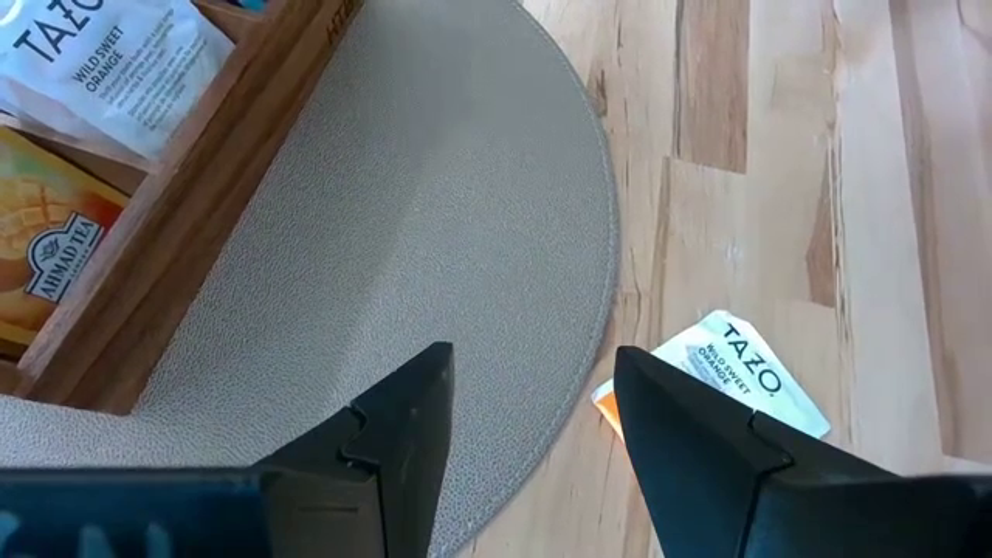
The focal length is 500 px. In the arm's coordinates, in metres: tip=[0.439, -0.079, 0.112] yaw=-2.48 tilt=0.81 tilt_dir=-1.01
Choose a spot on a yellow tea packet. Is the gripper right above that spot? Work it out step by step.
Yellow tea packet: at (59, 206)
Spot straight below the gripper: (501, 442)
Offset right in the image ≈ -0.162 m
Offset up in the image ≈ 0.073 m
Image right, in the arm's axes = (cos(yaw), sin(yaw)) = (cos(-2.48), sin(-2.48)) = (-0.789, -0.614)
Image up, in the arm's axes = (-sin(yaw), cos(yaw)) = (0.614, -0.789)
Move = offset right · image right + offset up · image up = -0.162 · (-0.789, -0.614) + 0.073 · (0.614, -0.789) = (0.173, 0.042) m
Target = tip + move = (0.439, -0.079) + (0.173, 0.042) = (0.612, -0.037) m
Length of the move = √(0.173² + 0.042²) = 0.178 m
Lined up (within 0.02 m)? 0.178 ≥ 0.02, so no
